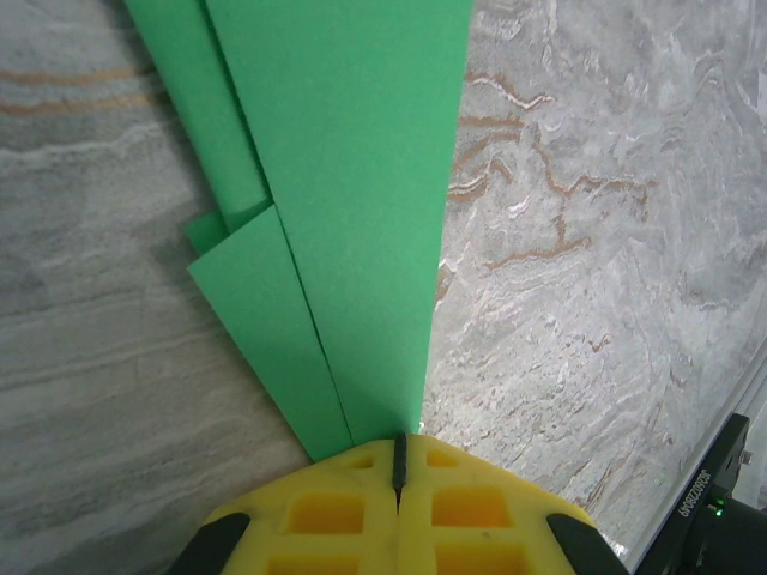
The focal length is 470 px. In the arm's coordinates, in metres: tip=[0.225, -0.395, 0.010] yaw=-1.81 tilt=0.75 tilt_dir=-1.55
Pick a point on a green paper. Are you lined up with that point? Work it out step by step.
Green paper: at (246, 276)
Going straight down, the gripper lands at: (388, 460)
Gap right in the image ≈ -0.028 m
Gap up in the image ≈ 0.043 m
Image right, in the arm's axes = (cos(yaw), sin(yaw)) = (cos(-1.81), sin(-1.81)) = (-0.237, -0.972)
Image up, in the arm's axes = (-sin(yaw), cos(yaw)) = (0.972, -0.237)
Move = gap right * image right + gap up * image up = -0.028 * (-0.237, -0.972) + 0.043 * (0.972, -0.237) = (0.048, 0.017) m
New position = tip + move = (0.225, -0.395) + (0.048, 0.017) = (0.273, -0.378) m
Distance to move = sqrt(0.048^2 + 0.017^2) = 0.051 m
Lined up (within 0.02 m)? 0.051 >= 0.02, so no
